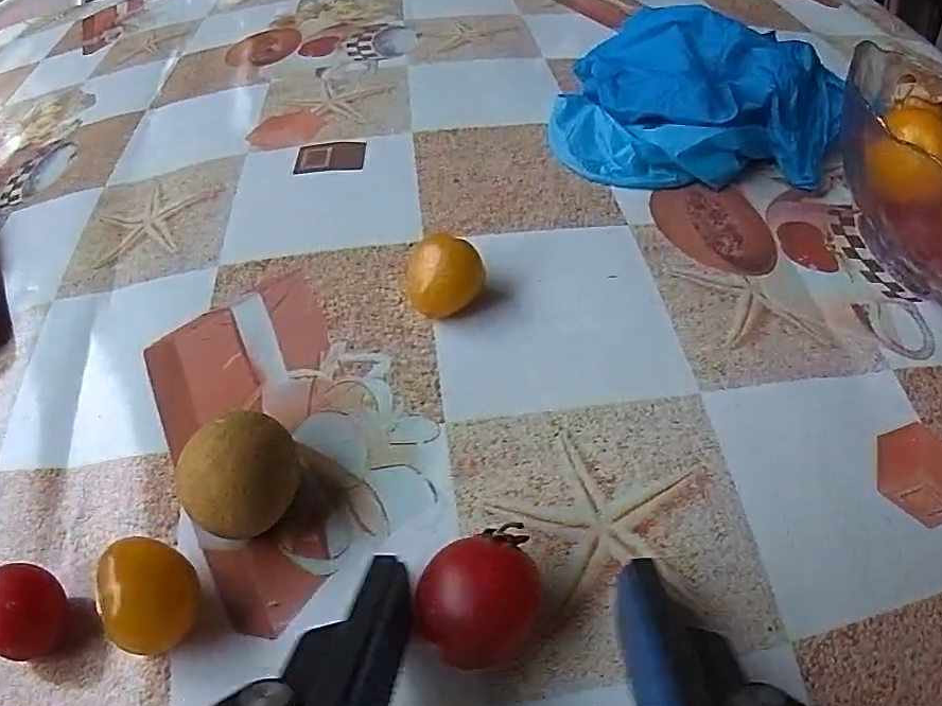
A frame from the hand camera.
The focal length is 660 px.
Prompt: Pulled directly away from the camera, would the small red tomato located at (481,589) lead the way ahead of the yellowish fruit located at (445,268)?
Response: no

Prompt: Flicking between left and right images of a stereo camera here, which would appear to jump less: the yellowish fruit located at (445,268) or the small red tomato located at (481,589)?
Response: the yellowish fruit

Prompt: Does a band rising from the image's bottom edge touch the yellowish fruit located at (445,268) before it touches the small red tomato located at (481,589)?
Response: no

